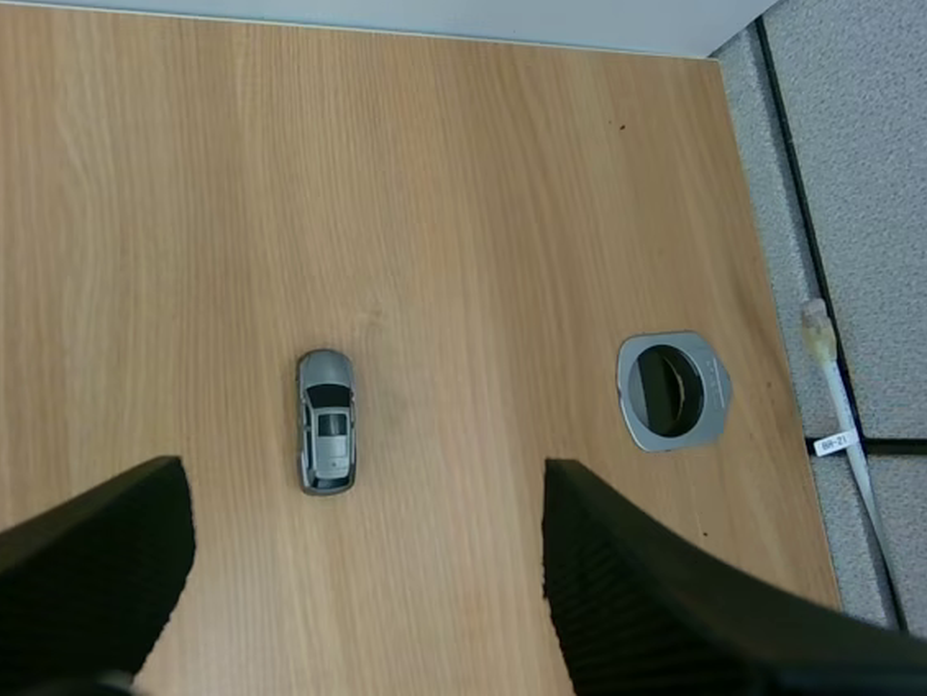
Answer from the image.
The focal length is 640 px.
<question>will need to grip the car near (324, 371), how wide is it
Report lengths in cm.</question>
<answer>2.5</answer>
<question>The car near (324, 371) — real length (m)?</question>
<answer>0.067</answer>
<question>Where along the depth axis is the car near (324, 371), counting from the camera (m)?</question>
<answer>0.301</answer>
